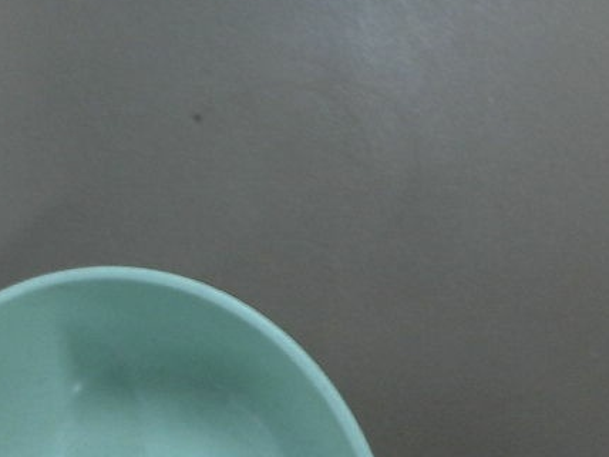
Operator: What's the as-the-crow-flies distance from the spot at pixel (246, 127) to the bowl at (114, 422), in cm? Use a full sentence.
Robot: The spot at pixel (246, 127) and the bowl at (114, 422) sit about 10 cm from each other.
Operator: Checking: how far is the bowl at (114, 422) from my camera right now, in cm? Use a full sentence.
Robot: The camera sees the bowl at (114, 422) at a depth of 21 cm.
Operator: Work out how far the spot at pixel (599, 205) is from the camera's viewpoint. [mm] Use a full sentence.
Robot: Seen from the camera, the spot at pixel (599, 205) lies at a depth of 210 mm.
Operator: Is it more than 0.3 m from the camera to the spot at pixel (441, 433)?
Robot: No
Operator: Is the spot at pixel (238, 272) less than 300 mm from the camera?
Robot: Yes
